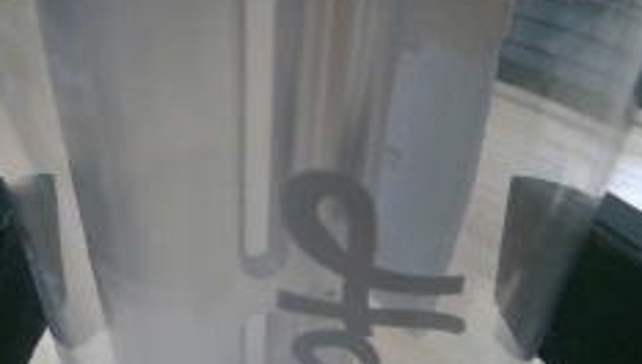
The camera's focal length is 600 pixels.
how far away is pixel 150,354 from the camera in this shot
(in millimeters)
Relative to the camera, pixel 150,354 sits at a depth of 67 millimeters.
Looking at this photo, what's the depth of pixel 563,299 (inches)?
The estimated depth of pixel 563,299 from the camera is 3 inches.
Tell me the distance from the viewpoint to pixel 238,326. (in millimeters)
Along the camera's viewing axis, pixel 238,326 is 64 millimeters out.
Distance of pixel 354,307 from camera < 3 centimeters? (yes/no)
No
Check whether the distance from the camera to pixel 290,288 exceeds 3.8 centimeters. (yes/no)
Yes
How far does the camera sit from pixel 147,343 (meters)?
Seen from the camera, pixel 147,343 lies at a depth of 0.07 meters.
